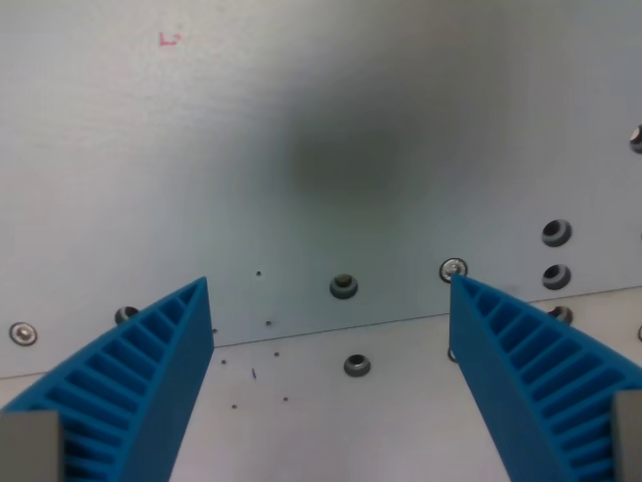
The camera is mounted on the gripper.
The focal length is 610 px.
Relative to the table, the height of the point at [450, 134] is 0.0 centimetres.
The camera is 35.3 centimetres above the table.
